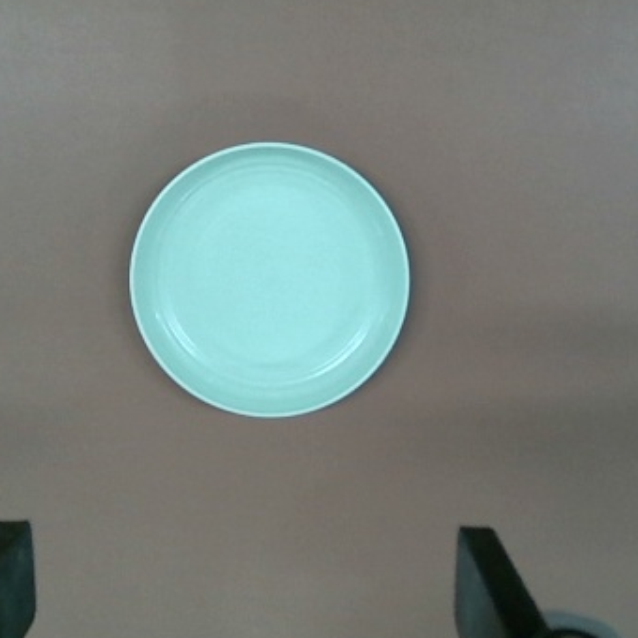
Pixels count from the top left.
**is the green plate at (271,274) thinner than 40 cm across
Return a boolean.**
True

